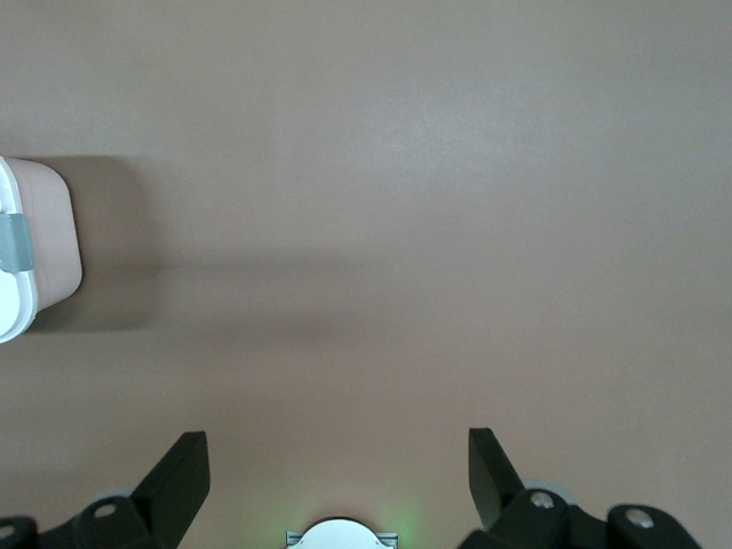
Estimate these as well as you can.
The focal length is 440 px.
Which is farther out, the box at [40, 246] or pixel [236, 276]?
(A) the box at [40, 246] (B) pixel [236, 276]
B
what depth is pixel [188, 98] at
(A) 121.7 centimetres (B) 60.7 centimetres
B
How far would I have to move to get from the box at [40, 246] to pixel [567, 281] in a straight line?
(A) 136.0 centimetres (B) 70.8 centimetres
B
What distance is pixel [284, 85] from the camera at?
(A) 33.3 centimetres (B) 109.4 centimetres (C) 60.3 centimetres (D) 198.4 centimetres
C
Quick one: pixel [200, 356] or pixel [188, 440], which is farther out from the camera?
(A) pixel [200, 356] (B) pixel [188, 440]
A
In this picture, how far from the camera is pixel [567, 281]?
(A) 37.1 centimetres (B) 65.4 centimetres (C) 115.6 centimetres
B
